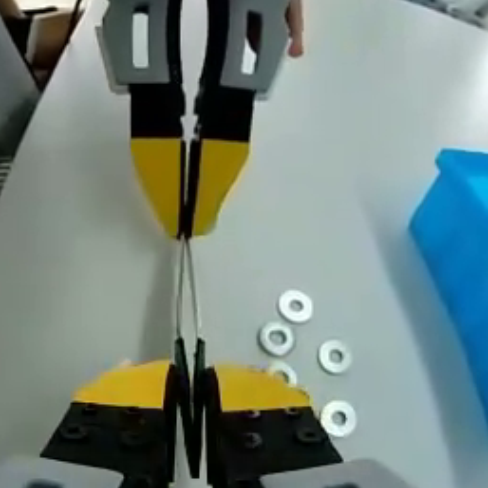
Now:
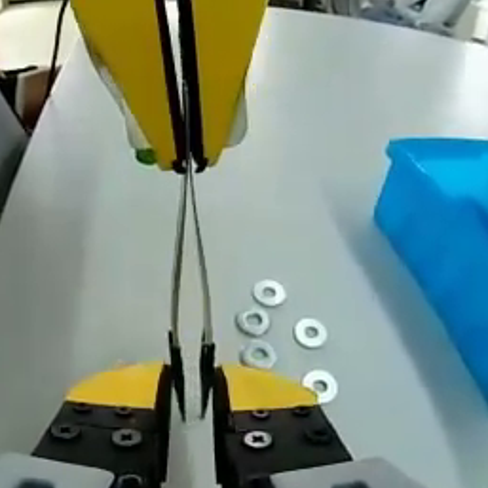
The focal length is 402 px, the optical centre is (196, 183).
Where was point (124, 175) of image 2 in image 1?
hidden
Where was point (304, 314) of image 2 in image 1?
[330, 335]
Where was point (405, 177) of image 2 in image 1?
[449, 191]
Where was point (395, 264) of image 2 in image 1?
[427, 284]
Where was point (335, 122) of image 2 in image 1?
[373, 110]
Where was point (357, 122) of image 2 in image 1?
[396, 113]
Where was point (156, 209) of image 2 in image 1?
hidden
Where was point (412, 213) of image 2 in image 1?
[455, 235]
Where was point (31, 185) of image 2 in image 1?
[39, 150]
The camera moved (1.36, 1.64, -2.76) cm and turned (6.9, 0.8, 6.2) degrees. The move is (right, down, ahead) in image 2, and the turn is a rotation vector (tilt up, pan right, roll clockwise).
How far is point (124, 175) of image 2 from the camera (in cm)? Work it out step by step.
Match in image 1: hidden, so can't triangulate
Depth by eye ≈ 26.5 cm
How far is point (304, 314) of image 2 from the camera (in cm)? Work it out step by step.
Match in image 1: (330, 335)
Lens distortion: too large to triangulate
Depth by eye ≈ 18.2 cm
